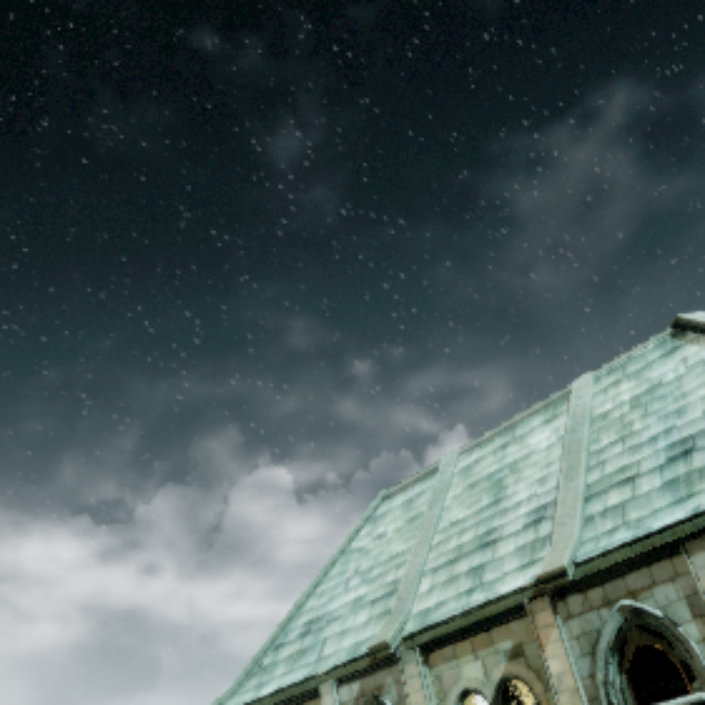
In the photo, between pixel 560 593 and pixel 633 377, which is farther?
pixel 633 377

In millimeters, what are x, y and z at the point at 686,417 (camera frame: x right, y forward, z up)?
(6544, 16731, -1406)

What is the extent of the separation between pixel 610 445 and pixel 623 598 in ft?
13.8

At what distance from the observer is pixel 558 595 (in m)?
15.4

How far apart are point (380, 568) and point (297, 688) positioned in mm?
3859

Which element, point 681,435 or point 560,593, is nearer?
point 560,593

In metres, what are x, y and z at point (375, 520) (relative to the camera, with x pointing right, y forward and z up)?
(0.57, 24.10, -5.18)

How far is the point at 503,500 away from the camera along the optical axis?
19284 mm

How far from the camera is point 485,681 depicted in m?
15.9

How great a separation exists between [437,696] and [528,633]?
2523 mm

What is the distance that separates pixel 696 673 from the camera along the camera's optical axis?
13.3m

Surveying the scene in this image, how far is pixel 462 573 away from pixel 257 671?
753cm

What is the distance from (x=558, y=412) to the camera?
21005mm

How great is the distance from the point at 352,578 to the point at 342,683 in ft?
13.1

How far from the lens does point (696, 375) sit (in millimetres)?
17772

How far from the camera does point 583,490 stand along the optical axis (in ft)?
55.8

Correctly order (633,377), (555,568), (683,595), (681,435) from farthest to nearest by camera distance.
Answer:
(633,377) > (681,435) > (555,568) > (683,595)

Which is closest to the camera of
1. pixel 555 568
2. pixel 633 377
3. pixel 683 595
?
pixel 683 595

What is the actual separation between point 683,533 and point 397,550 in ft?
29.3

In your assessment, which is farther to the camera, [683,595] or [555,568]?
[555,568]

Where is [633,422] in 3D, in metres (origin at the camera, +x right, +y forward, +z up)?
(5.95, 17.98, -1.63)

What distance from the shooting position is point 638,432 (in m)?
17.5

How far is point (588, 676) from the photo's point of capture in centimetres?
1443
